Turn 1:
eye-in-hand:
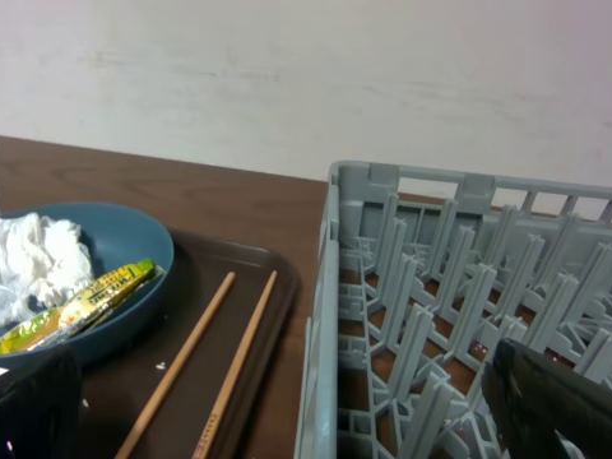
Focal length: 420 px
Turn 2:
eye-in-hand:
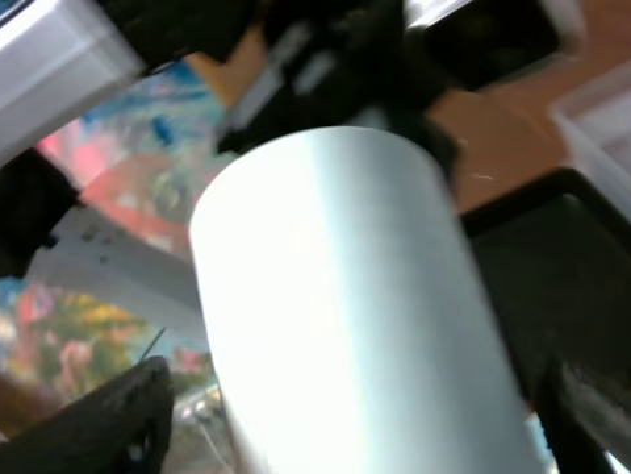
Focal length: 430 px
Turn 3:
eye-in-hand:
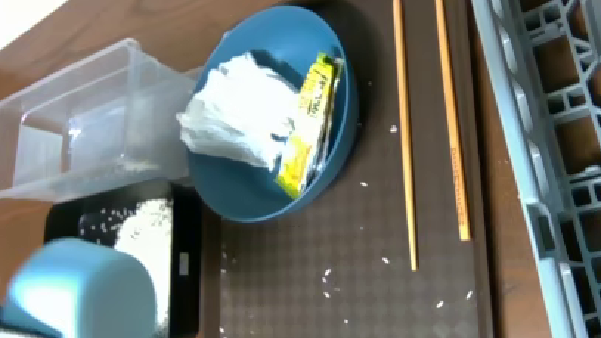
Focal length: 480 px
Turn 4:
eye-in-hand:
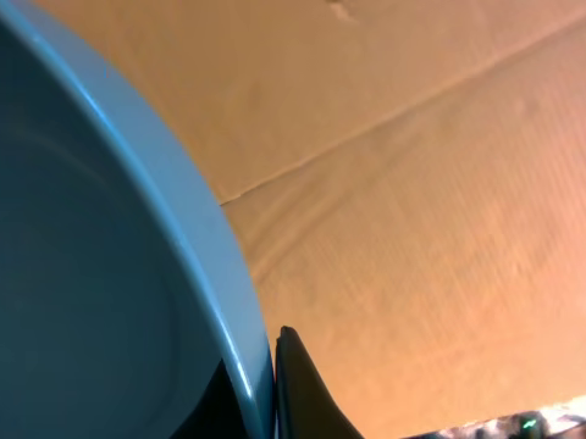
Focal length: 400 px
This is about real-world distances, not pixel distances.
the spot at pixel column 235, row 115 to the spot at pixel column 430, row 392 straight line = 42 cm.
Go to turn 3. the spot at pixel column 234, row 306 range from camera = 49 cm.
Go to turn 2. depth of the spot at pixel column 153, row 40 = 21 cm.
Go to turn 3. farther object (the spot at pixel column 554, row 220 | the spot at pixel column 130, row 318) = The spot at pixel column 130, row 318.
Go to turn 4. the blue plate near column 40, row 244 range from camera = 12 cm.
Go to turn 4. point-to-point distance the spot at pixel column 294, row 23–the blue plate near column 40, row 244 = 32 cm.
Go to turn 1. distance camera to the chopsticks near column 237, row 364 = 30 cm.
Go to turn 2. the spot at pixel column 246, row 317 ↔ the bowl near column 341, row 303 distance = 2 cm.
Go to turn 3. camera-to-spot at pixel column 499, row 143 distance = 35 cm.
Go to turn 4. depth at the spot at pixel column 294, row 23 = 36 cm.
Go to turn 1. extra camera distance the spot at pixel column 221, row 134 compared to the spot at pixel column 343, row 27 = 9 cm.
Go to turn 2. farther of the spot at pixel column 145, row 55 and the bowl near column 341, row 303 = The spot at pixel column 145, row 55.
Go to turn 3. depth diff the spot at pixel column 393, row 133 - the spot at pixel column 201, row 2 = -22 cm.
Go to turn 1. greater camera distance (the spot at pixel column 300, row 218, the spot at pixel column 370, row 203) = The spot at pixel column 300, row 218.
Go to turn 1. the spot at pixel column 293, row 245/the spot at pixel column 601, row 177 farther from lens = The spot at pixel column 601, row 177.
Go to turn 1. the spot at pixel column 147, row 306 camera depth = 30 cm.
